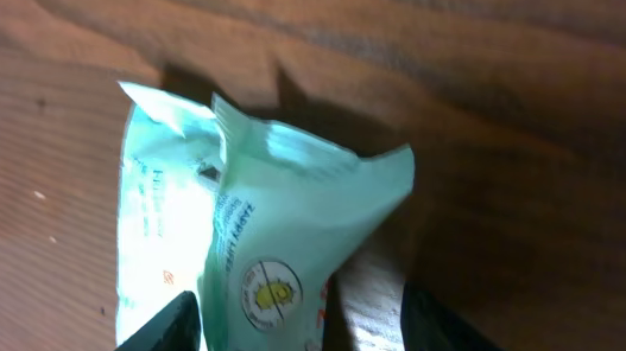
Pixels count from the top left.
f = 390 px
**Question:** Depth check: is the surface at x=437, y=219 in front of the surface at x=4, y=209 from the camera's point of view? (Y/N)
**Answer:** Y

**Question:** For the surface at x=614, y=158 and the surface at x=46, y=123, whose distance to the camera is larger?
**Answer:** the surface at x=46, y=123

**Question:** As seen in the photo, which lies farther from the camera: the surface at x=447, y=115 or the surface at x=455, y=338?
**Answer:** the surface at x=447, y=115

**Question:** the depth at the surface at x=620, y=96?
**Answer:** roughly 8 cm

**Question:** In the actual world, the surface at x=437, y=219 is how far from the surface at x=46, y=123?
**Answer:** roughly 14 cm

